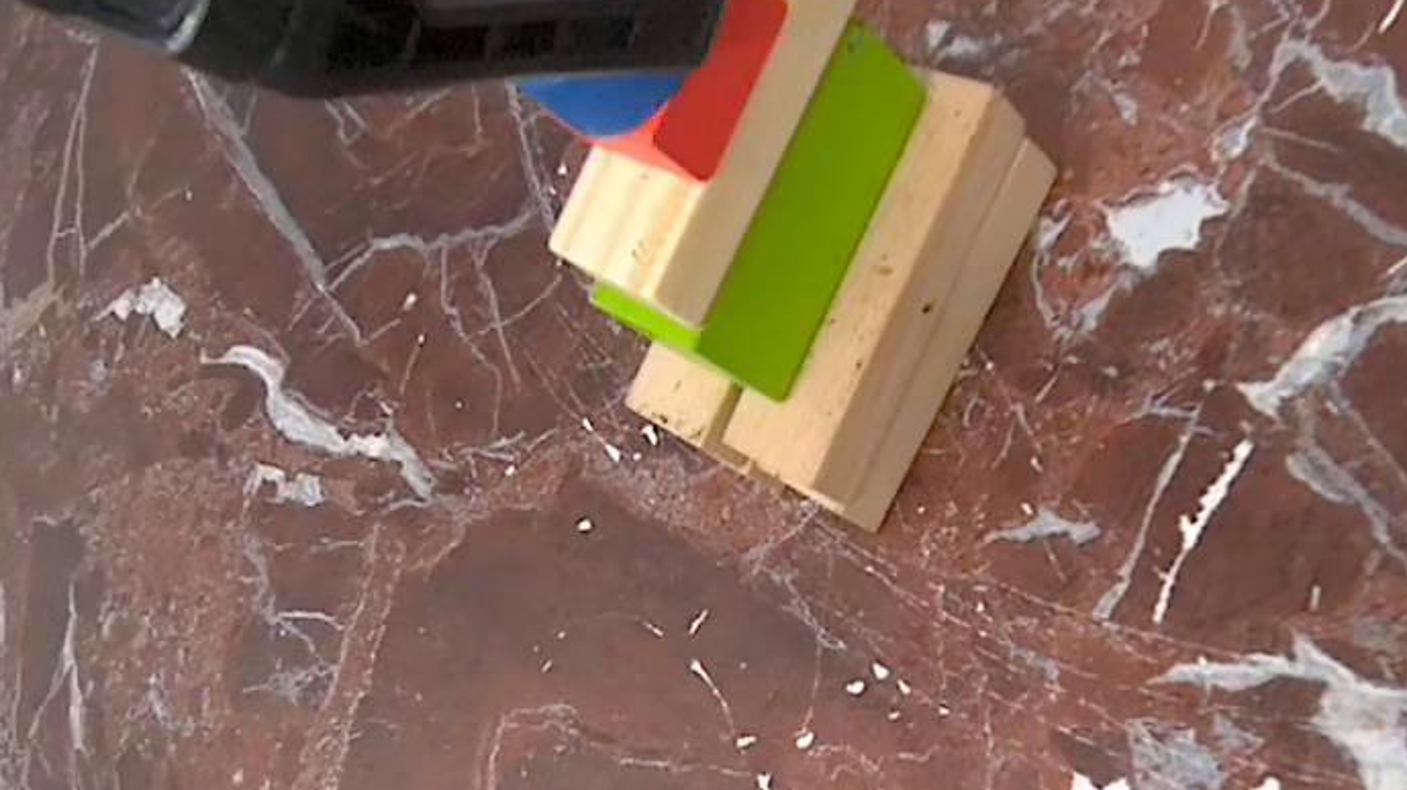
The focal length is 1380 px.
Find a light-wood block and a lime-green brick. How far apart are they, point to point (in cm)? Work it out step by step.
Light-wood block: pixel (819, 435), depth ~ 25.3 cm
Lime-green brick: pixel (860, 121), depth ~ 24.5 cm
Offset across the image ~ 5.2 cm
Depth offset = 25.3 - 24.5 = 0.8 cm
Total distance = sqrt(offset across the image**2 + depth offset**2) = sqrt(5.2**2 + 0.8**2) = 5.3 cm
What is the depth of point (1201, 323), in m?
0.246
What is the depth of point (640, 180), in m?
0.230
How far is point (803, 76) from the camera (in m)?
0.227
